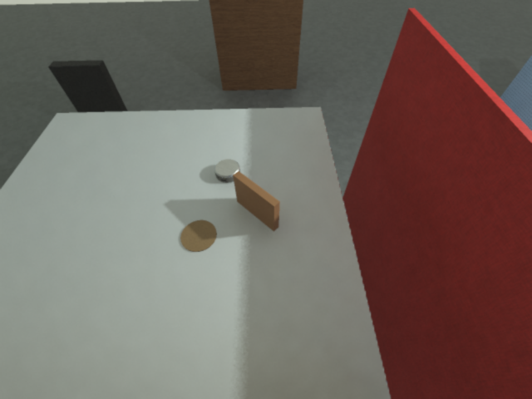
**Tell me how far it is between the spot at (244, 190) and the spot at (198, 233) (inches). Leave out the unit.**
7.3

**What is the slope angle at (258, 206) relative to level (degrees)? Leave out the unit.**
90

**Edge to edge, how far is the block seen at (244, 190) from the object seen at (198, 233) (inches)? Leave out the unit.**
4.3

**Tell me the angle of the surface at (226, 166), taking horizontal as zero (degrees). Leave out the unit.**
0

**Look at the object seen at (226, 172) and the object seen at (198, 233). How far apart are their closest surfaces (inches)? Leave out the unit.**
6.1

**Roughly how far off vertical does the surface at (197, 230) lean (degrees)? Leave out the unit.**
90

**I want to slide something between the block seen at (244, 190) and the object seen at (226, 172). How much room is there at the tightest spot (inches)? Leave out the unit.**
2.9

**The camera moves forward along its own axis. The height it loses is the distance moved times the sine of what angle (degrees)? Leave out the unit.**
53

